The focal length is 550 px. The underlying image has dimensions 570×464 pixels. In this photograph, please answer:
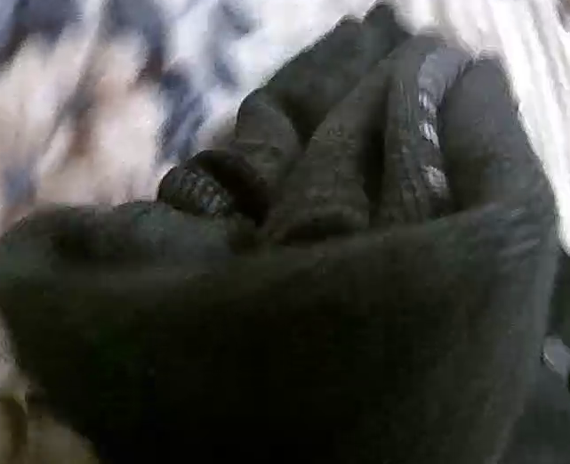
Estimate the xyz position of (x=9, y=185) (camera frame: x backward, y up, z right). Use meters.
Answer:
(-0.124, 0.011, -0.070)

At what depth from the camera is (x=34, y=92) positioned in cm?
12.8

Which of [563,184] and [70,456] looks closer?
[70,456]

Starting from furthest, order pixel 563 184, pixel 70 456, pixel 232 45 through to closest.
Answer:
1. pixel 563 184
2. pixel 232 45
3. pixel 70 456

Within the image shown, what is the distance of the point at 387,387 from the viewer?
0.221ft

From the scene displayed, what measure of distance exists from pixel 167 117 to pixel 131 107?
0.013 meters

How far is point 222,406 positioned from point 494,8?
376 mm

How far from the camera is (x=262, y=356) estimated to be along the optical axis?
0.070m

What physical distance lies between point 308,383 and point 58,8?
0.119 m

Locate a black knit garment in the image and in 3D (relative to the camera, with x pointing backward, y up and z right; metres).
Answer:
(299,331), at (-0.068, -0.013, 0.002)

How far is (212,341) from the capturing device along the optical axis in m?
0.071

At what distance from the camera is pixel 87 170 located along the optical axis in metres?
0.142

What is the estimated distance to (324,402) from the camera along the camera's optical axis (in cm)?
6.9

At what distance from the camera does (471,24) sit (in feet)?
1.065

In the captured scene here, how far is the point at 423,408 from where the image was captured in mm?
68

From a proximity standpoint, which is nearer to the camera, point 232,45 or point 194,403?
point 194,403

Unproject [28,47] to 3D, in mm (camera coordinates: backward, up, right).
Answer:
(-125, 47, -67)

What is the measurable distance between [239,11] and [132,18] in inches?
1.82
